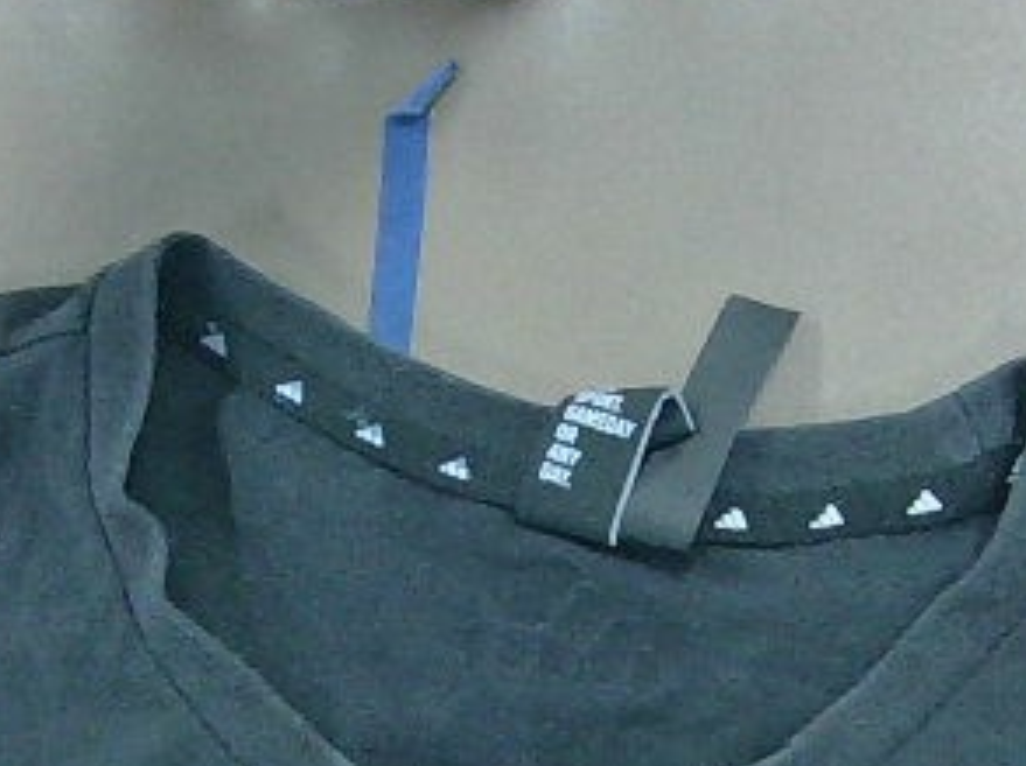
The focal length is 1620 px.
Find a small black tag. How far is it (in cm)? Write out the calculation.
Location: (597, 438)
Opposite edges: (550, 530), (642, 390)
Size in pixels = √((642 − 550)² + (530 − 390)²) = 168 px
Real size ≈ 3.4 cm
Depth = focal length × real size ÷ size in pixels = 1620 × 3.4 ÷ 168 = 32.8 cm
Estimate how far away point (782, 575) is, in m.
0.326
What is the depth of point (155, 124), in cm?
36.3
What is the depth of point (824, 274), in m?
0.335
